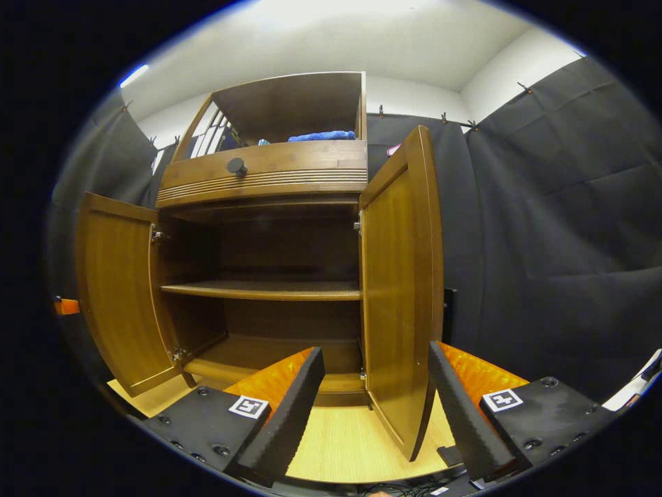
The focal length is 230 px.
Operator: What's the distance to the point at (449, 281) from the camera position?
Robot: roughly 947 millimeters
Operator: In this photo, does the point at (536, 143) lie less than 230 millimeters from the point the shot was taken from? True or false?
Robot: false
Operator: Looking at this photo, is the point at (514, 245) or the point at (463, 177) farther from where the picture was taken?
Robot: the point at (463, 177)
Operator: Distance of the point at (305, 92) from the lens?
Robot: roughly 632 millimeters
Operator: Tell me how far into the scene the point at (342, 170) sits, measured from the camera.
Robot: roughly 440 millimeters
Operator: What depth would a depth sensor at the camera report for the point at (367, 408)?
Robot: roughly 433 millimeters
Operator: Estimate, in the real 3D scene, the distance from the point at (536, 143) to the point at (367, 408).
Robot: roughly 1300 millimeters
